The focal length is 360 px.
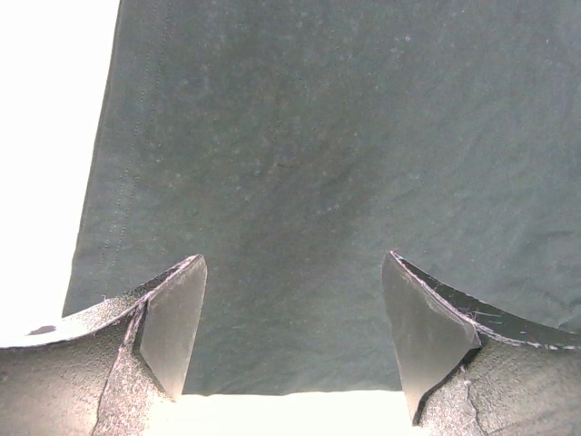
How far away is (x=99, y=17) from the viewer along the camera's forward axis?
17.6 cm

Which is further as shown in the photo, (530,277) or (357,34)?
(530,277)

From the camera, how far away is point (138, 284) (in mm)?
223

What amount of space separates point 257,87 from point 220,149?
0.139ft

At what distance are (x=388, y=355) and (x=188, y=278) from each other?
0.788 feet

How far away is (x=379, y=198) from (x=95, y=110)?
0.611 feet

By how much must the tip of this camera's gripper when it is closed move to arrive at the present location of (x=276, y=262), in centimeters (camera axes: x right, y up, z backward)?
(-1.2, -1.1, -9.9)

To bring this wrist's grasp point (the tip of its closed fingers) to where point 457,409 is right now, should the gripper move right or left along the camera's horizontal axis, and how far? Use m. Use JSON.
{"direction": "right", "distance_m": 0.038}

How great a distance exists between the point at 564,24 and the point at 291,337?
1.013ft

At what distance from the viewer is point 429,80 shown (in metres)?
0.241

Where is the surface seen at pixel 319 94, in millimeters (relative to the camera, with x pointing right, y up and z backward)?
(15, 78, -221)

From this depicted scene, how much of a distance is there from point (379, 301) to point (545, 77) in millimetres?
214

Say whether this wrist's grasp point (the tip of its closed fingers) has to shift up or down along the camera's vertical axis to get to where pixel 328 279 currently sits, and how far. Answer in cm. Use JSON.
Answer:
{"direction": "down", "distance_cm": 2.6}

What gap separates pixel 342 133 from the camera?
234mm

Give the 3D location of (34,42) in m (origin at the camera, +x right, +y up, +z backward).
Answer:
(-0.127, 0.086, -0.171)

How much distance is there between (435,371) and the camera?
0.092m

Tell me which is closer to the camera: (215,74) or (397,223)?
(215,74)

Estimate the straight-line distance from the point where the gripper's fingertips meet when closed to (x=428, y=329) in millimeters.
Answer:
65

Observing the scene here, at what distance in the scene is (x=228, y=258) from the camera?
23.6 cm

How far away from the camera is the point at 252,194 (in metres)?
0.228

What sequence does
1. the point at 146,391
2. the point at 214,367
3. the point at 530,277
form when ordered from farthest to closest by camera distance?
the point at 530,277 → the point at 214,367 → the point at 146,391

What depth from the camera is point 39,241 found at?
7.81 inches

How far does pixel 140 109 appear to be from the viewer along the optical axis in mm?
194

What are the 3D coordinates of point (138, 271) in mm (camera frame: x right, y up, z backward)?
(-98, -32, -221)

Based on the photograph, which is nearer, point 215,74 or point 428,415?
point 428,415

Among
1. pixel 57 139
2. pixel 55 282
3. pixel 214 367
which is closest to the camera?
pixel 57 139

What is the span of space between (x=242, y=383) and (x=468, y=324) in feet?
0.768
